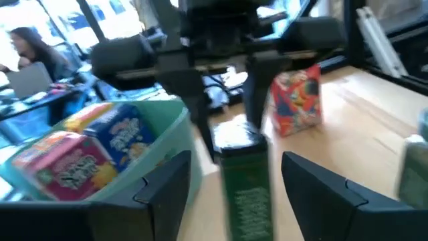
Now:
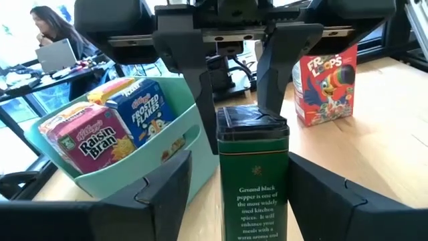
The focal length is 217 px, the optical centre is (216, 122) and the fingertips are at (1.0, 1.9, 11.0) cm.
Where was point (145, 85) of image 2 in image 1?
[123, 110]
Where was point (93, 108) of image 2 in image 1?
[71, 137]
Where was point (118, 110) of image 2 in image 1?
[98, 137]
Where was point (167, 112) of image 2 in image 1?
[147, 135]
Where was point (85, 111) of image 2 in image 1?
[62, 141]
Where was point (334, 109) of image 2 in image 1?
[305, 119]
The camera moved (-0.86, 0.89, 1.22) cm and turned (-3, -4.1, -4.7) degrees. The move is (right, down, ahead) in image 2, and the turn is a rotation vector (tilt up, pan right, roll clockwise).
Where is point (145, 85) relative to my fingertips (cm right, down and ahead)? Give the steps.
In image 1: (123, 110)
Lens distortion: small
With the camera's turn undone = (123, 110) rotated by (3, 4.1, 4.7) degrees = (142, 92)
Disparity in y = 92 − 85 = 7 px, too small to triangulate
Depth by eye ≈ 31.2 cm
Right of the camera = (x − centre x) × depth ÷ focal length = (145 − 216) × 31.2 ÷ 217 = -10.2 cm
Down from the camera = (y − centre y) × depth ÷ focal length = (85 − 122) × 31.2 ÷ 217 = -5.3 cm
Offset = (right, down, depth) − fingertips = (-10.2, -5.3, 31.2) − (1.0, 1.9, 11.0) = (-11.2, -7.2, 20.2) cm
Between the fingers? no
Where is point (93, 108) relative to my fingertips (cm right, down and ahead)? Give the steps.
In image 1: (71, 137)
Lens distortion: small
With the camera's turn undone = (71, 137) rotated by (3, 4.1, 4.7) degrees = (92, 114)
Disparity in y = 114 − 108 = 6 px, too small to triangulate
Depth by eye ≈ 28.8 cm
Right of the camera = (x − centre x) × depth ÷ focal length = (93 − 216) × 28.8 ÷ 217 = -16.3 cm
Down from the camera = (y − centre y) × depth ÷ focal length = (108 − 122) × 28.8 ÷ 217 = -1.9 cm
Offset = (right, down, depth) − fingertips = (-16.3, -1.9, 28.8) − (1.0, 1.9, 11.0) = (-17.3, -3.8, 17.8) cm
Between the fingers? no
